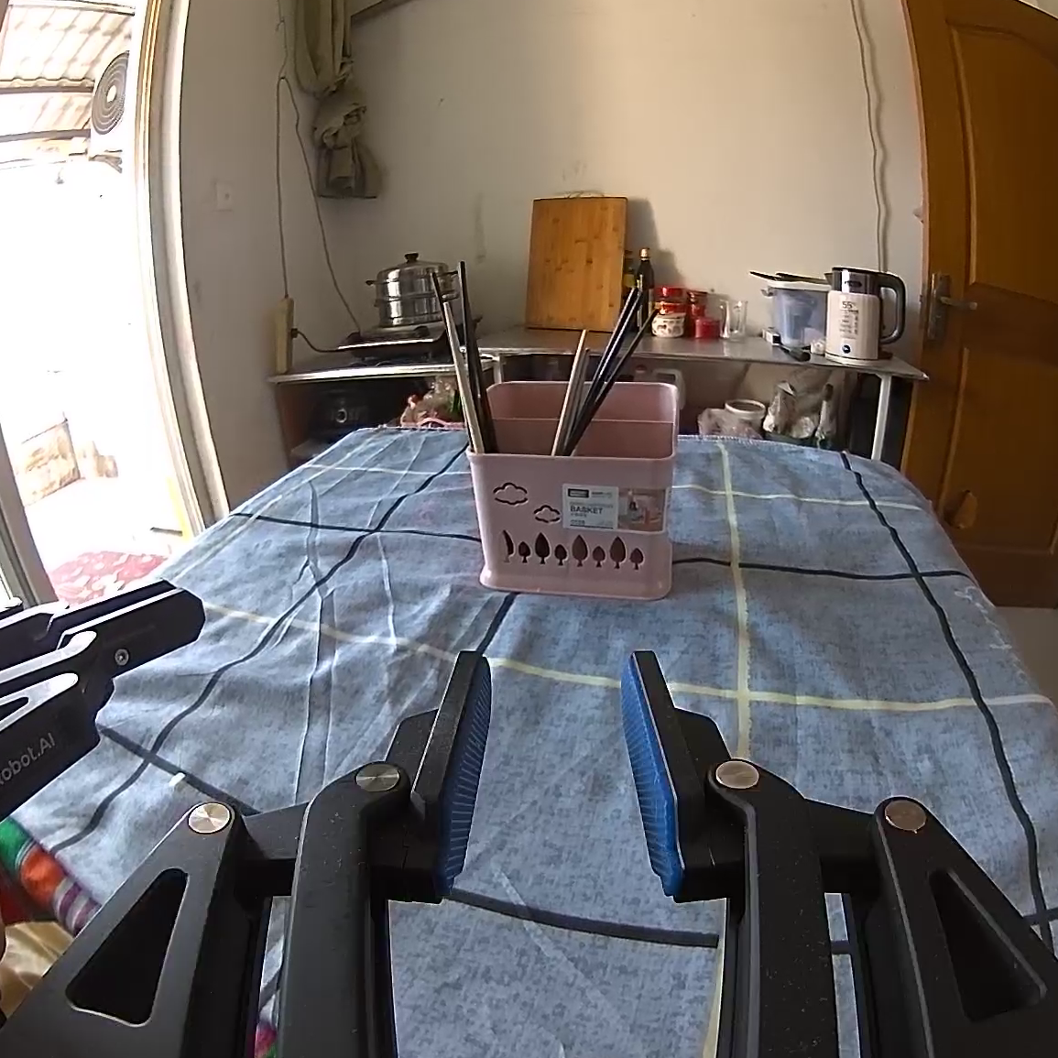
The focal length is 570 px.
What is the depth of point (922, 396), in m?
1.251
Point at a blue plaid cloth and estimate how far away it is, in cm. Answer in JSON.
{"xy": [822, 617], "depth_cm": 36.7}
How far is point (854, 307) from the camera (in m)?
1.130
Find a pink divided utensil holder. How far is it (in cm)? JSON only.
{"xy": [583, 522], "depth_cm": 40.1}
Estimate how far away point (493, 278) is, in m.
1.771
